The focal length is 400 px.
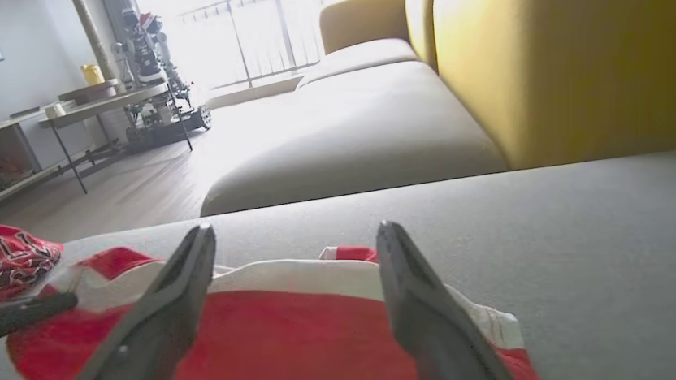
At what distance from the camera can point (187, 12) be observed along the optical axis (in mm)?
3449

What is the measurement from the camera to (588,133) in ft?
1.83

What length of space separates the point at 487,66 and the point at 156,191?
5.491 feet

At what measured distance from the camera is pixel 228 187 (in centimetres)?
74.1

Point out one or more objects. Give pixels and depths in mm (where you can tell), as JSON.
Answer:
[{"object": "red cloth", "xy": [288, 364]}, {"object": "small table", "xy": [110, 103], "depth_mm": 2173}]

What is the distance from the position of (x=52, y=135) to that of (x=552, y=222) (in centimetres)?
285.8

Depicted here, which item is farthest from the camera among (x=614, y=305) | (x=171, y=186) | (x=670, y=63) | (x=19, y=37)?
(x=19, y=37)

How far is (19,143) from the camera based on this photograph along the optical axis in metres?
2.13

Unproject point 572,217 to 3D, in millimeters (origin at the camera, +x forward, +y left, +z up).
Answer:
(367, -198, -22)

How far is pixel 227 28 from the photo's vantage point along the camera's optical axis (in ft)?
11.56

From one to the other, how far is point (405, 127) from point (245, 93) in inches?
126.17

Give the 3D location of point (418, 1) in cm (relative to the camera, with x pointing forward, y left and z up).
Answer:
(156.8, -31.5, 73.2)

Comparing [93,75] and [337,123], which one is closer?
[337,123]

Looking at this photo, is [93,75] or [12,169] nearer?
[12,169]

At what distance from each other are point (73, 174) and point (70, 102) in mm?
529

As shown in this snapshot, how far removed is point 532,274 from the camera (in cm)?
31.2

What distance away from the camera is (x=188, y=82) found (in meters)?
3.05

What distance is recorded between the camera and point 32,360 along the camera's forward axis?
0.680ft
